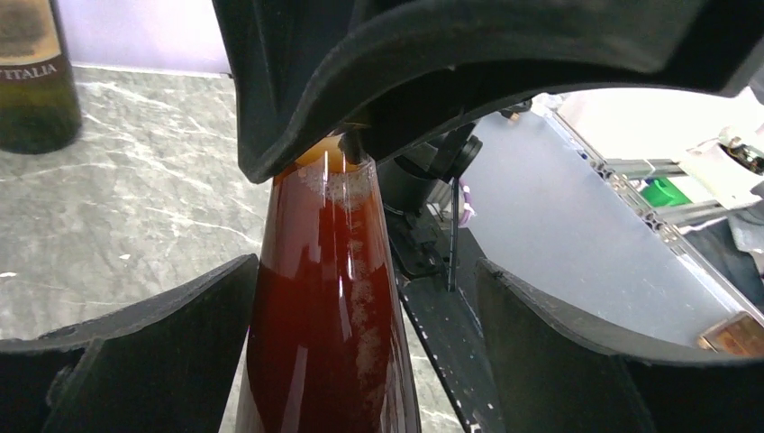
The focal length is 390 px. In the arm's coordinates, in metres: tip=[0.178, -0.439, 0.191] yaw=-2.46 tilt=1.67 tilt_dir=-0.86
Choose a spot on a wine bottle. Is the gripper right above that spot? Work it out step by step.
Wine bottle: at (40, 117)
Spot straight below the gripper: (365, 264)
Offset right in the picture ≈ -0.244 m
Offset up in the picture ≈ 0.181 m
Picture right, in the arm's axes = (cos(yaw), sin(yaw)) = (cos(-2.46), sin(-2.46)) = (-0.777, -0.630)
Picture up, in the arm's axes = (-sin(yaw), cos(yaw)) = (0.630, -0.777)
Move = offset right × picture right + offset up × picture up = -0.244 × (-0.777, -0.630) + 0.181 × (0.630, -0.777) = (0.304, 0.013) m
Goal = tip + move = (0.178, -0.439) + (0.304, 0.013) = (0.482, -0.426) m
Length of the move = √(0.304² + 0.013²) = 0.304 m
Lined up (within 0.02 m)? 0.304 ≥ 0.02, so no
